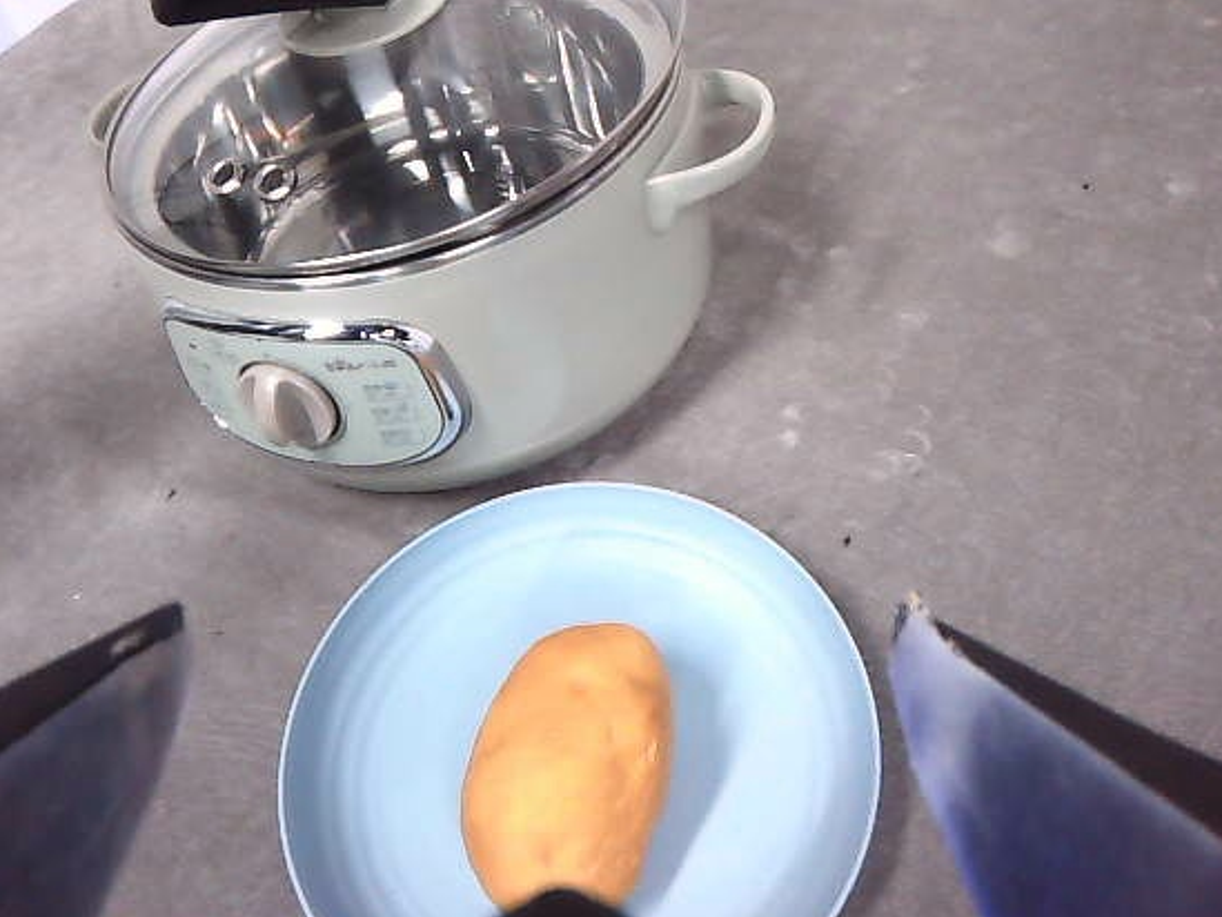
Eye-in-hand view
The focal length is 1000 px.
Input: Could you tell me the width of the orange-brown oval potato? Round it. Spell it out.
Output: Six centimetres
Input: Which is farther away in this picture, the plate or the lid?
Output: The lid
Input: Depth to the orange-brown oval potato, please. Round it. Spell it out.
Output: Twenty-nine centimetres
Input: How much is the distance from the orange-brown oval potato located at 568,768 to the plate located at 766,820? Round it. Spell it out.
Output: Eight centimetres
